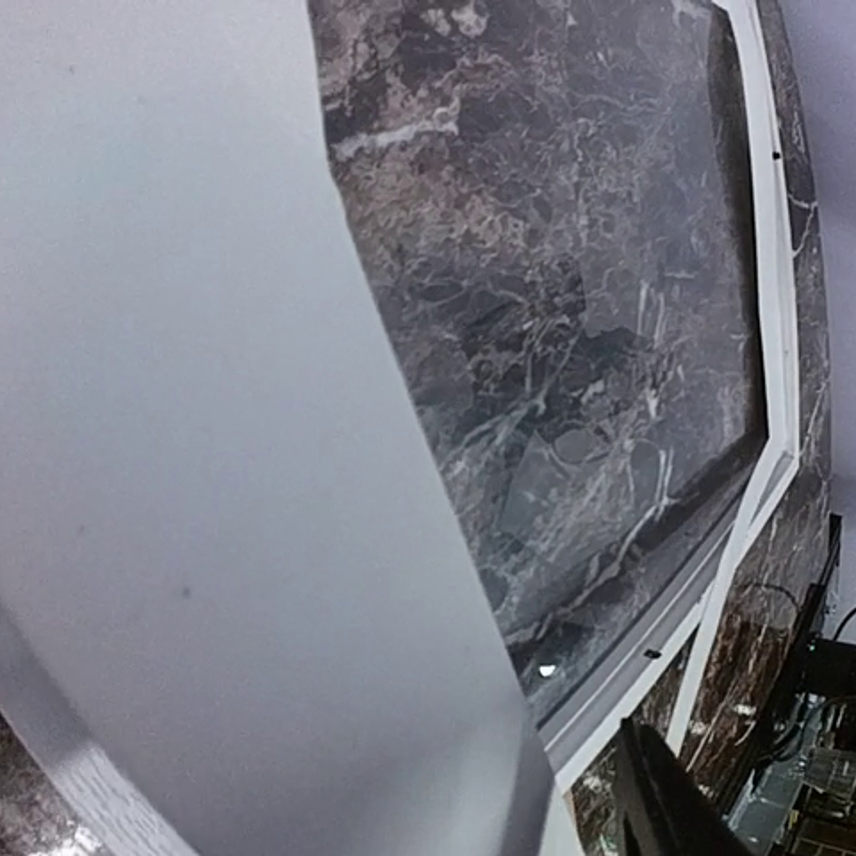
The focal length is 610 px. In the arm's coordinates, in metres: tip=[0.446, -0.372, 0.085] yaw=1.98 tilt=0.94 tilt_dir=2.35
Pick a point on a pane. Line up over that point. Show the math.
Pane: at (543, 170)
Where the gripper would land: (321, 649)
Gap right in the picture ≈ 0.089 m
Gap up in the picture ≈ 0.125 m
Picture right, in the arm's axes = (cos(yaw), sin(yaw)) = (cos(1.98), sin(1.98)) = (-0.398, 0.917)
Picture up, in the arm's axes = (-sin(yaw), cos(yaw)) = (-0.917, -0.398)
Move = gap right × picture right + gap up × picture up = 0.089 × (-0.398, 0.917) + 0.125 × (-0.917, -0.398) = (-0.150, 0.032) m
Goal = tip + move = (0.446, -0.372) + (-0.150, 0.032) = (0.296, -0.340) m
Length of the move = √((-0.150)² + 0.032²) = 0.153 m
Lined up before moving (within 0.02 m)? 0.153 ≥ 0.02, so no
